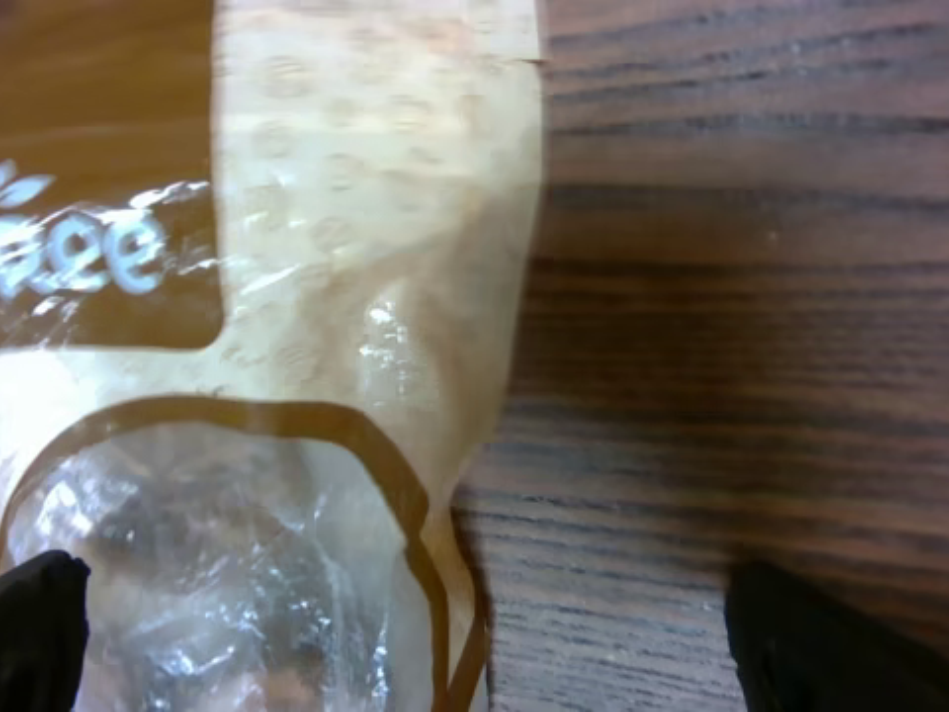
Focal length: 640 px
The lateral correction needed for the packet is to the left.
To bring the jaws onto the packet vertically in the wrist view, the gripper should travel 4.7 cm up.
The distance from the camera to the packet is 9.5 cm.
